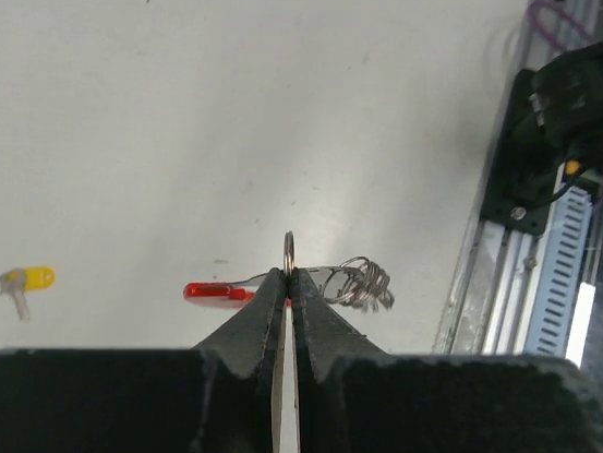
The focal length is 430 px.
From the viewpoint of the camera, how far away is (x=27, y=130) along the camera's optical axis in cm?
46.0

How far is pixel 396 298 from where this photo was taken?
0.441 meters

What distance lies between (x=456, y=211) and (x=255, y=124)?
24.0cm

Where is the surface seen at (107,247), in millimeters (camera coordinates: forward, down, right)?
(435, 21, -200)

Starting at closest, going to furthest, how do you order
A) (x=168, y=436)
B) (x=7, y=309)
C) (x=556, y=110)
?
(x=168, y=436)
(x=556, y=110)
(x=7, y=309)

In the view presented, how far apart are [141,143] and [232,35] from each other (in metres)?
0.170

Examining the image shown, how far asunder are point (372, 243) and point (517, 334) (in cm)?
17.4

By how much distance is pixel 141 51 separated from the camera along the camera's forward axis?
492mm

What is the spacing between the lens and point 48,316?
41.5 cm

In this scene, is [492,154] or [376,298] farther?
[492,154]

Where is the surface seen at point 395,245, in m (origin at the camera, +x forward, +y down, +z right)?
(0.455, 0.020, 0.099)

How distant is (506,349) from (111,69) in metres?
0.528

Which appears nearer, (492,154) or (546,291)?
(546,291)

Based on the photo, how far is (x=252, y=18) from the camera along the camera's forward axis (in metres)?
0.511

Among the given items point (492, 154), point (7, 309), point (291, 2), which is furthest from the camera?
point (291, 2)

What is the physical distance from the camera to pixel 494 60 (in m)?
0.517

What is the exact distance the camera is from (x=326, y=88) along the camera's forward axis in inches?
19.44

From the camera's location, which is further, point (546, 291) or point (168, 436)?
point (546, 291)

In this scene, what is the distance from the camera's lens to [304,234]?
17.76 inches

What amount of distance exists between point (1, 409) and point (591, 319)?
536 mm

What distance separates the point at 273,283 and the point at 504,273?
15.83 inches

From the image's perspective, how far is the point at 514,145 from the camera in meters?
0.469

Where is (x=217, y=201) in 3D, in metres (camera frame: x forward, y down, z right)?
(0.454, -0.027, -0.089)
